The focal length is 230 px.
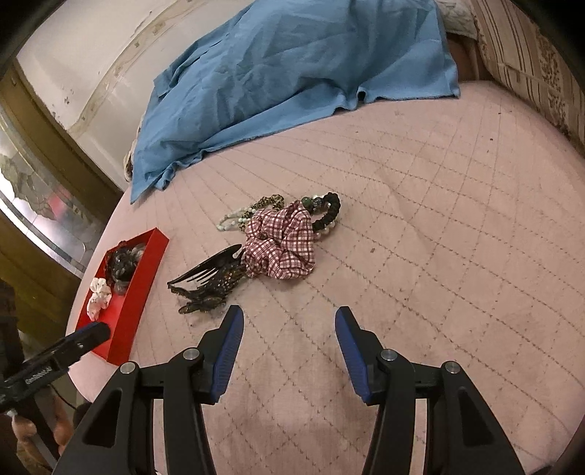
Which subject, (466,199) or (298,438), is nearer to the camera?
(298,438)

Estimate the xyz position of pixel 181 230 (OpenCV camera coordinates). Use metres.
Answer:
(-0.184, -0.035, 0.355)

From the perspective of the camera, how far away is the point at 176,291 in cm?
22.7

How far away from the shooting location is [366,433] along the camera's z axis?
0.348 ft

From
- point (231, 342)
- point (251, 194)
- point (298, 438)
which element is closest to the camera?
point (231, 342)

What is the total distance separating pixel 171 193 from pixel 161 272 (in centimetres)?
26.9

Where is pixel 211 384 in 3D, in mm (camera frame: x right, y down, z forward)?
(-26, 45, 63)

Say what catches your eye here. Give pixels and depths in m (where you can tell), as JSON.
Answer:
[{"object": "leopard band", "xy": [271, 201]}, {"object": "pale bead bracelet", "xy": [234, 219]}, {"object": "black band", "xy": [329, 212]}, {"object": "glass door", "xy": [33, 190]}, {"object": "red checked scrunchie", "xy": [282, 245], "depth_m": 0.204}]

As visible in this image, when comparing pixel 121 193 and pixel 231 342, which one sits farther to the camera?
pixel 121 193

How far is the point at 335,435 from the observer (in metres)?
0.11

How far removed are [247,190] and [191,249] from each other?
0.12 m

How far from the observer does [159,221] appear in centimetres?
42.7

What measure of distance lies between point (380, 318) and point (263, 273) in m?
0.12

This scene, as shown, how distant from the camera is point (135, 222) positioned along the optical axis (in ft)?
1.68

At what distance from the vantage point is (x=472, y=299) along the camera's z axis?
12.3cm

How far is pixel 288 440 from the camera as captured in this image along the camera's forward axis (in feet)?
0.40

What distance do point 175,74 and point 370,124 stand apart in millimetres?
746

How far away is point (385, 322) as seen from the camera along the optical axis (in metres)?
0.15
